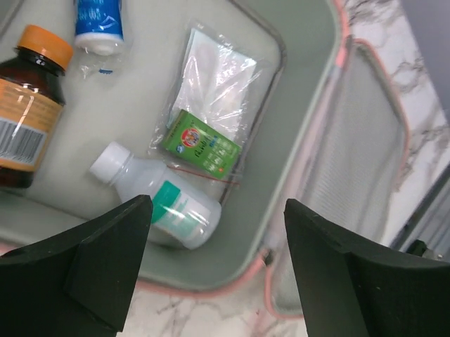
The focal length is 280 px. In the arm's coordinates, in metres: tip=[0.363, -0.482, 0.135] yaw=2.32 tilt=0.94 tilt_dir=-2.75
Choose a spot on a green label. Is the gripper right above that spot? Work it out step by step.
Green label: at (202, 144)
Spot straight below the gripper: (182, 196)
Offset right in the image ≈ 0.022 m
Offset up in the image ≈ 0.040 m
Image right, in the arm's axes = (cos(yaw), sin(yaw)) = (cos(2.32), sin(2.32)) = (-0.681, 0.732)
Image up, in the arm's axes = (-sin(yaw), cos(yaw)) = (-0.732, -0.681)
Move = offset right · image right + offset up · image up = 0.022 · (-0.681, 0.732) + 0.040 · (-0.732, -0.681) = (-0.044, -0.011) m
New position = tip + move = (0.363, -0.482) + (-0.044, -0.011) = (0.319, -0.493) m
Distance to move = √((-0.044)² + (-0.011)²) = 0.045 m
Lined up (within 0.02 m)? 0.045 ≥ 0.02, so no
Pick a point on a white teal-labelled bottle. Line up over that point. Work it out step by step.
White teal-labelled bottle: at (158, 203)
Spot straight below the gripper: (182, 196)
Offset right in the image ≈ -0.018 m
Offset up in the image ≈ -0.005 m
Image right, in the arm's axes = (cos(yaw), sin(yaw)) = (cos(2.32), sin(2.32)) = (-0.681, 0.732)
Image up, in the arm's axes = (-sin(yaw), cos(yaw)) = (-0.732, -0.681)
Move = offset right · image right + offset up · image up = -0.018 · (-0.681, 0.732) + (-0.005) · (-0.732, -0.681) = (0.016, -0.010) m
New position = tip + move = (0.363, -0.482) + (0.016, -0.010) = (0.379, -0.492) m
Distance to move = √(0.016² + (-0.010)²) = 0.019 m
Lined up before moving (within 0.02 m)? 0.019 < 0.02, so yes
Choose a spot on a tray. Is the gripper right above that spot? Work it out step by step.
Tray: at (281, 140)
Spot straight below the gripper: (182, 196)
Offset right in the image ≈ 0.081 m
Offset up in the image ≈ 0.043 m
Image right, in the arm's axes = (cos(yaw), sin(yaw)) = (cos(2.32), sin(2.32)) = (-0.681, 0.732)
Image up, in the arm's axes = (-sin(yaw), cos(yaw)) = (-0.732, -0.681)
Move = offset right · image right + offset up · image up = 0.081 · (-0.681, 0.732) + 0.043 · (-0.732, -0.681) = (-0.087, 0.030) m
New position = tip + move = (0.363, -0.482) + (-0.087, 0.030) = (0.276, -0.452) m
Distance to move = √((-0.087)² + 0.030²) = 0.092 m
Lined up (within 0.02 m)? 0.092 ≥ 0.02, so no
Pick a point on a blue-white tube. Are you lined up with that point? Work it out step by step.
Blue-white tube: at (98, 24)
Spot straight below the gripper: (182, 196)
Offset right in the image ≈ -0.055 m
Offset up in the image ≈ 0.117 m
Image right, in the arm's axes = (cos(yaw), sin(yaw)) = (cos(2.32), sin(2.32)) = (-0.681, 0.732)
Image up, in the arm's axes = (-sin(yaw), cos(yaw)) = (-0.732, -0.681)
Move = offset right · image right + offset up · image up = -0.055 · (-0.681, 0.732) + 0.117 · (-0.732, -0.681) = (-0.048, -0.120) m
New position = tip + move = (0.363, -0.482) + (-0.048, -0.120) = (0.315, -0.602) m
Distance to move = √((-0.048)² + (-0.120)²) = 0.129 m
Lined up (within 0.02 m)? 0.129 ≥ 0.02, so no
